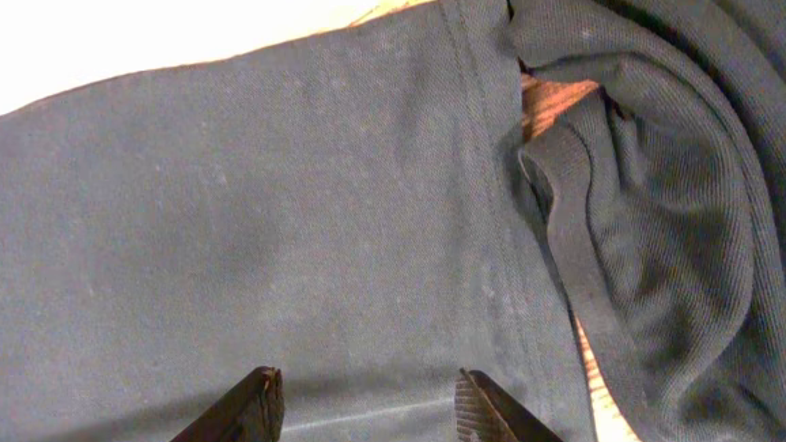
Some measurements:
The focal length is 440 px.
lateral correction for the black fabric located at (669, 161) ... Right
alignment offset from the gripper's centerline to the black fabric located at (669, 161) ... Right 9.1cm and up 3.4cm
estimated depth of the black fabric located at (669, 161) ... 13.2cm
